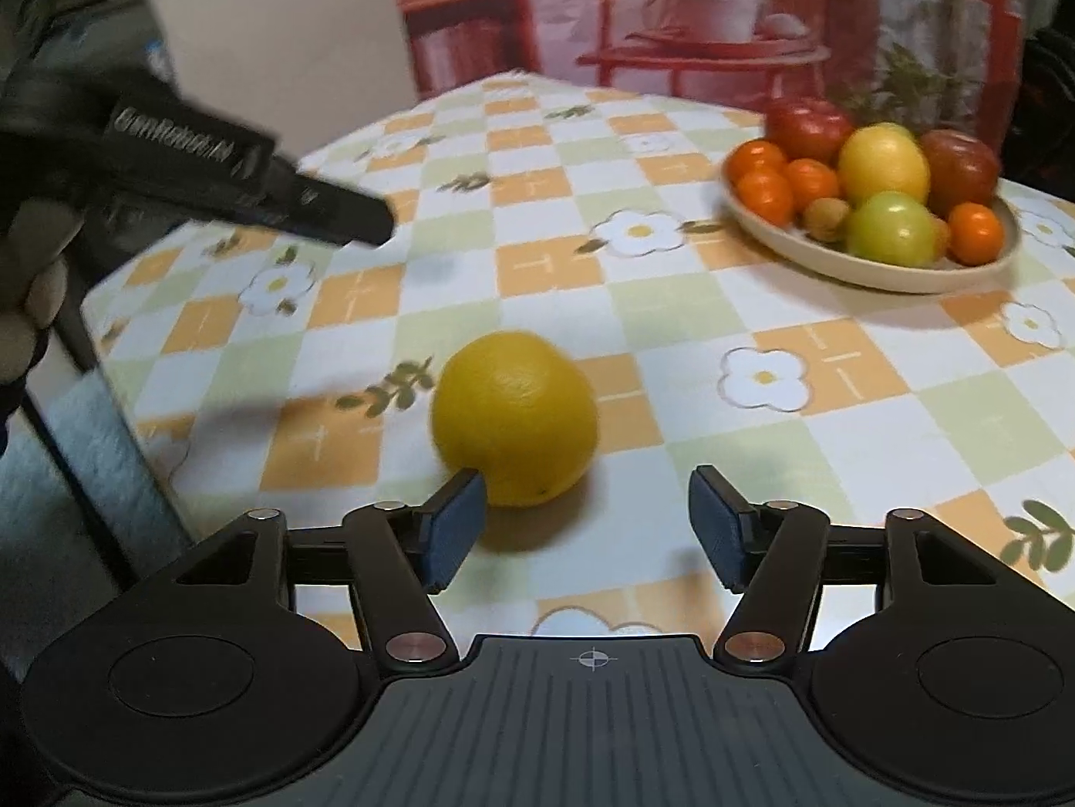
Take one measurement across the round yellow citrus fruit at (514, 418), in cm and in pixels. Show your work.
Real size: about 4.9 cm
Edges: (447, 362), (582, 475)
Apparent size = sqrt((582 - 447)^2 + (475 - 362)^2) = 176 px
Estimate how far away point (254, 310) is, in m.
0.309
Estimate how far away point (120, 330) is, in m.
0.310
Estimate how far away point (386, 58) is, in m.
1.082
